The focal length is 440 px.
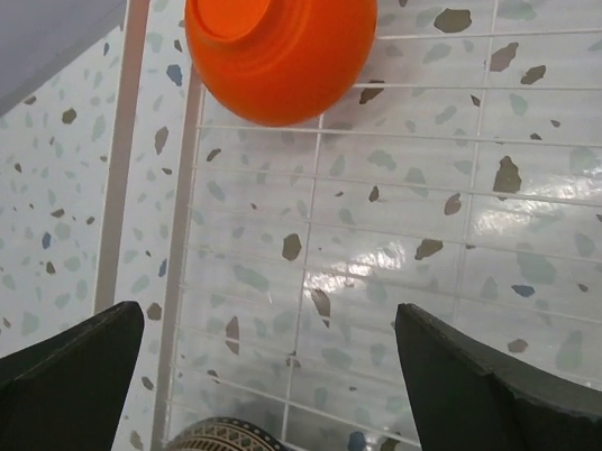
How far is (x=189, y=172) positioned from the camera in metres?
0.283

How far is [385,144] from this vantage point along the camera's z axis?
0.921 ft

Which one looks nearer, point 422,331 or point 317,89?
point 422,331

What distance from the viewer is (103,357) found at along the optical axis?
0.373 feet

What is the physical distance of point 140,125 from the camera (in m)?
0.362

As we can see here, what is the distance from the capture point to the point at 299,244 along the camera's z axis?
301 mm

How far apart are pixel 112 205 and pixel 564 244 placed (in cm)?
24.4

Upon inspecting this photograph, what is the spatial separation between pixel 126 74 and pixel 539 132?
22.7 cm

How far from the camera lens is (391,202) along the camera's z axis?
0.278 meters

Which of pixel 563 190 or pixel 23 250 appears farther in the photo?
pixel 23 250

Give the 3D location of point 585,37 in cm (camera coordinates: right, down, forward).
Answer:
(15.4, -10.2, 24.0)

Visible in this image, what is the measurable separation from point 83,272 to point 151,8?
0.764ft

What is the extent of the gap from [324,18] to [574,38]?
143 mm

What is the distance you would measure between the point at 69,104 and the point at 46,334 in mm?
214

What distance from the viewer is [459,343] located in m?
0.103

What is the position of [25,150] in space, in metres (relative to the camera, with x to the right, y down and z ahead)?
(-0.269, -0.073, 0.420)

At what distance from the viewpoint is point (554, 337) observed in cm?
23.8

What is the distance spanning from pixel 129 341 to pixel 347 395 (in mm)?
187

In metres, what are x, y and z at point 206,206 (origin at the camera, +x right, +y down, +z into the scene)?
(-0.072, -0.014, 0.332)

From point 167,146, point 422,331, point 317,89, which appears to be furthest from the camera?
point 167,146

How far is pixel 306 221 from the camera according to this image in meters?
0.299

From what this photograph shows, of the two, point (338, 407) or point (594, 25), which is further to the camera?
point (338, 407)

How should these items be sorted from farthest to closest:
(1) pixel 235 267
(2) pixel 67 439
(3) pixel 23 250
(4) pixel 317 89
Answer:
(3) pixel 23 250, (1) pixel 235 267, (4) pixel 317 89, (2) pixel 67 439
